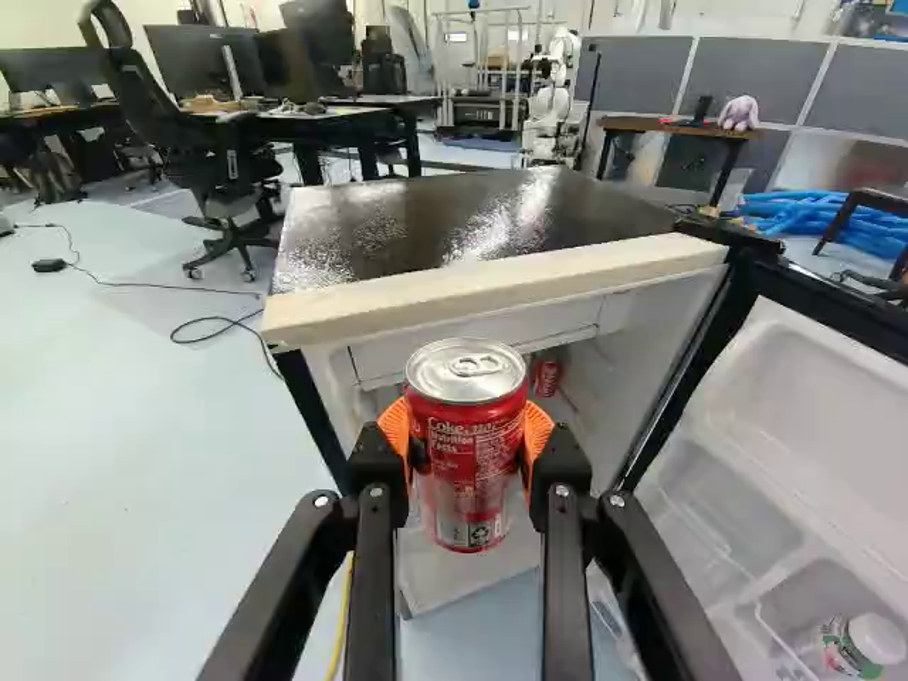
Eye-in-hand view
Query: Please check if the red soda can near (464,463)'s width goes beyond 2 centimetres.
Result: Yes
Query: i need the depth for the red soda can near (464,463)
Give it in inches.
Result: Depth: 6.0 inches.
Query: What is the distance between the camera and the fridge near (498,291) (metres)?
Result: That's 0.277 metres.
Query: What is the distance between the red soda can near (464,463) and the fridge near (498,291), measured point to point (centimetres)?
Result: Looks like 16.3 centimetres.
